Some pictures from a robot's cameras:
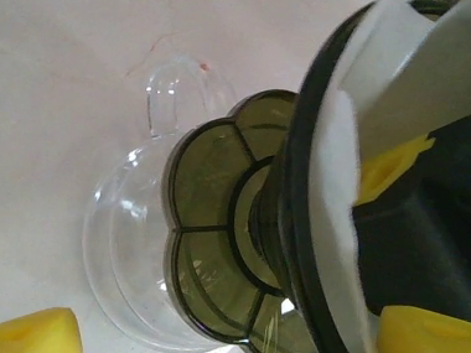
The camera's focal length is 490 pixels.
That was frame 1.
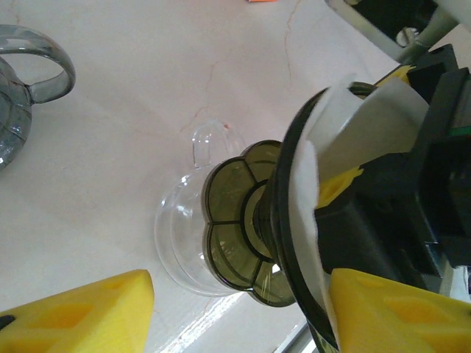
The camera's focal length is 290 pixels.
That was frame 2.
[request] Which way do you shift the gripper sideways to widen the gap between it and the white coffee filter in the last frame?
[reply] left
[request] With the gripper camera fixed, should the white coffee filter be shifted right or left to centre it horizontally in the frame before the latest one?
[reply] left
